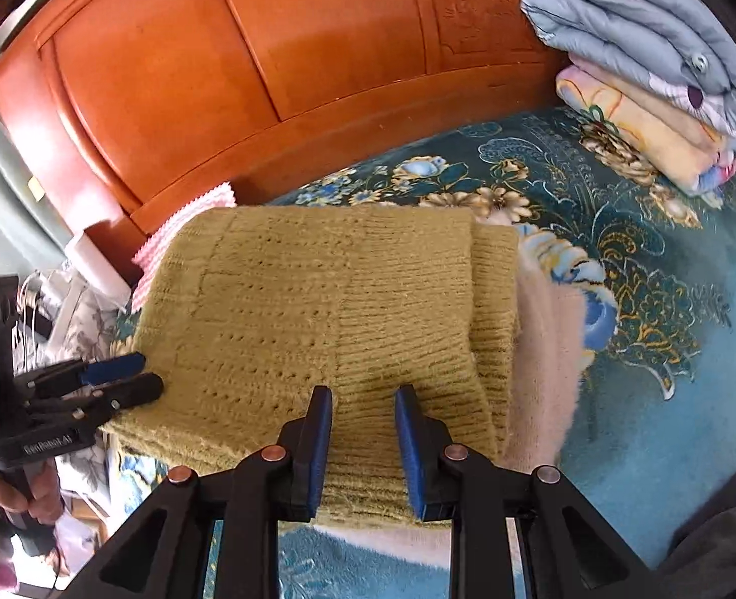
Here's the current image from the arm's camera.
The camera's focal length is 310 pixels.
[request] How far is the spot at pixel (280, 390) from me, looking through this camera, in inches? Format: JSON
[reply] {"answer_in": 5.4}
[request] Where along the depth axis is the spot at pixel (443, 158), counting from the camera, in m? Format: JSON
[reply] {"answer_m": 0.469}
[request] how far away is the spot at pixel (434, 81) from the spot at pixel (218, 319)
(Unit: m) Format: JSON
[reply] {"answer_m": 0.535}
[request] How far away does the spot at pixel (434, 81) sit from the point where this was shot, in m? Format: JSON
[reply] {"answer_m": 0.449}
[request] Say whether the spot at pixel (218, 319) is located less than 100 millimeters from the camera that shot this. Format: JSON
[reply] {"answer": false}
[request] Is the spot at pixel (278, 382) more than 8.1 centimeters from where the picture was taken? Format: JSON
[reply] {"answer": true}
